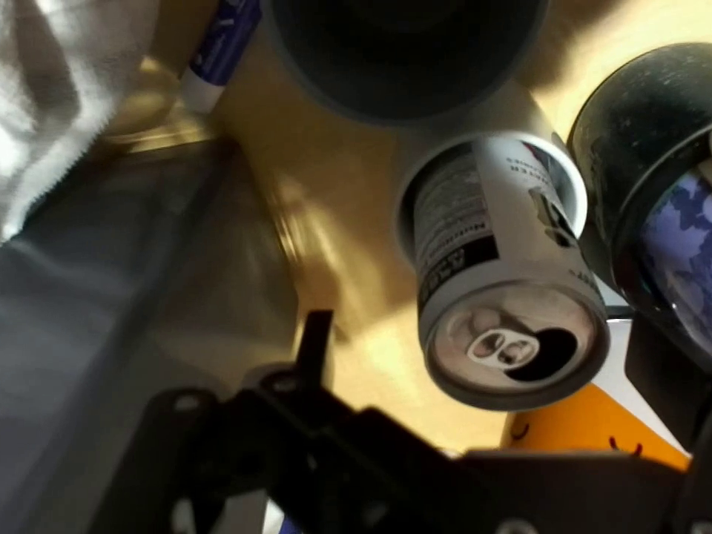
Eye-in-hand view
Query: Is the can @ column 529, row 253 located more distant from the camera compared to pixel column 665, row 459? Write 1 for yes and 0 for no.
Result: 0
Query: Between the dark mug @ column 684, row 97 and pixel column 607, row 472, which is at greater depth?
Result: The dark mug @ column 684, row 97.
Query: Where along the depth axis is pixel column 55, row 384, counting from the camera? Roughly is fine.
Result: 16 cm.
